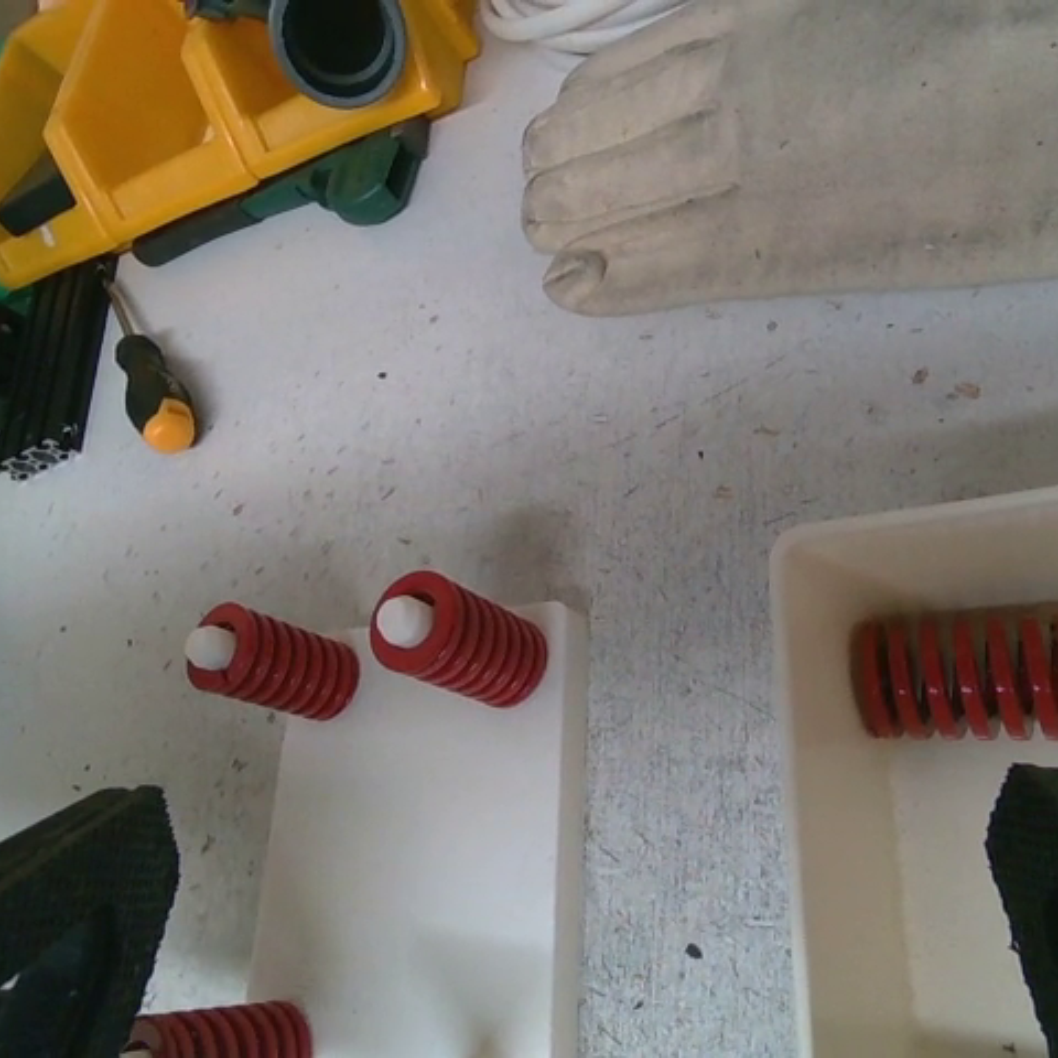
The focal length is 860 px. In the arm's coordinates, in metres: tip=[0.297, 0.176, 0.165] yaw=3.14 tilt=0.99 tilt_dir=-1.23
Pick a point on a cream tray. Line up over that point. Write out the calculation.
Cream tray: pixel (818, 662)
Going straight down, the gripper lands at: (780, 864)
Gap right in the picture ≈ 0.009 m
Gap up in the picture ≈ 0.043 m
Picture right, in the arm's axes = (cos(yaw), sin(yaw)) = (cos(3.14), sin(3.14)) = (-1.000, 0.002)
Picture up, in the arm's axes = (-sin(yaw), cos(yaw)) = (-0.002, -1.000)
Move = gap right × picture right + gap up × picture up = 0.009 × (-1.000, 0.002) + 0.043 × (-0.002, -1.000) = (-0.009, -0.043) m
New position = tip + move = (0.297, 0.176) + (-0.009, -0.043) = (0.288, 0.133) m
Distance to move = √((-0.009)² + (-0.043)²) = 0.044 m
Lined up before the move (within 0.02 m)? 0.044 ≥ 0.02, so no
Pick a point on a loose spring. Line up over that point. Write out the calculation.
Loose spring: pixel (979, 673)
Going straight down, the gripper lands at: (780, 864)
Gap right in the picture ≈ 0.040 m
Gap up in the picture ≈ 0.042 m
Picture right, in the arm's axes = (cos(yaw), sin(yaw)) = (cos(3.14), sin(3.14)) = (-1.000, 0.002)
Picture up, in the arm's axes = (-sin(yaw), cos(yaw)) = (-0.002, -1.000)
Move = gap right × picture right + gap up × picture up = 0.040 × (-1.000, 0.002) + 0.042 × (-0.002, -1.000) = (-0.040, -0.042) m
New position = tip + move = (0.297, 0.176) + (-0.040, -0.042) = (0.257, 0.134) m
Distance to move = √((-0.040)² + (-0.042)²) = 0.058 m
Lined up before the move (within 0.02 m)? 0.058 ≥ 0.02, so no
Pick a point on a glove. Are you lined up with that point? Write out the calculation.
Glove: pixel (895, 133)
Going straight down, the gripper lands at: (780, 864)
Gap right in the picture ≈ 0.050 m
Gap up in the picture ≈ 0.218 m
Picture right, in the arm's axes = (cos(yaw), sin(yaw)) = (cos(3.14), sin(3.14)) = (-1.000, 0.002)
Picture up, in the arm's axes = (-sin(yaw), cos(yaw)) = (-0.002, -1.000)
Move = gap right × picture right + gap up × picture up = 0.050 × (-1.000, 0.002) + 0.218 × (-0.002, -1.000) = (-0.050, -0.218) m
New position = tip + move = (0.297, 0.176) + (-0.050, -0.218) = (0.247, -0.042) m
Distance to move = √((-0.050)² + (-0.218)²) = 0.224 m
Lined up (within 0.02 m)? 0.224 ≥ 0.02, so no
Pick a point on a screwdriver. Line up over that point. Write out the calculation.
Screwdriver: pixel (146, 393)
Going straight down, the gripper lands at: (780, 864)
Gap right in the picture ≈ -0.307 m
Gap up in the picture ≈ 0.233 m
Picture right, in the arm's axes = (cos(yaw), sin(yaw)) = (cos(3.14), sin(3.14)) = (-1.000, 0.002)
Picture up, in the arm's axes = (-sin(yaw), cos(yaw)) = (-0.002, -1.000)
Move = gap right × picture right + gap up × picture up = -0.307 × (-1.000, 0.002) + 0.233 × (-0.002, -1.000) = (0.307, -0.234) m
New position = tip + move = (0.297, 0.176) + (0.307, -0.234) = (0.604, -0.058) m
Distance to move = √(0.307² + (-0.234)²) = 0.386 m
Lined up before the move (within 0.02 m)? 0.386 ≥ 0.02, so no
